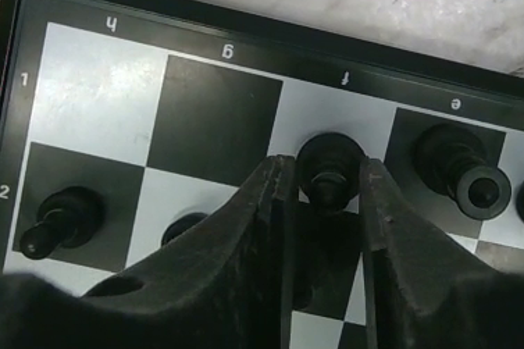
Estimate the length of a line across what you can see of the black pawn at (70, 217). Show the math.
Actual span ≈ 2.2 cm
Opposite edges: (21, 235), (102, 207)
Span in pixels = sqrt((102 - 21)^2 + (235 - 207)^2) = 86 px
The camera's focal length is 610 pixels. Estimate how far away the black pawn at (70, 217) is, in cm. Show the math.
Depth = focal length * actual span / span in pixels = 610 * 2.2 / 86 = 15.6 cm
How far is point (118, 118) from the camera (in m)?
0.16
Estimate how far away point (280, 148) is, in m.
0.17
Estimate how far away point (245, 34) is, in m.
0.16
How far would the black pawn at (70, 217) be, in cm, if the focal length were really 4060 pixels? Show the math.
Depth = focal length * actual span / span in pixels = 4060 * 2.2 / 86 = 103.9 cm
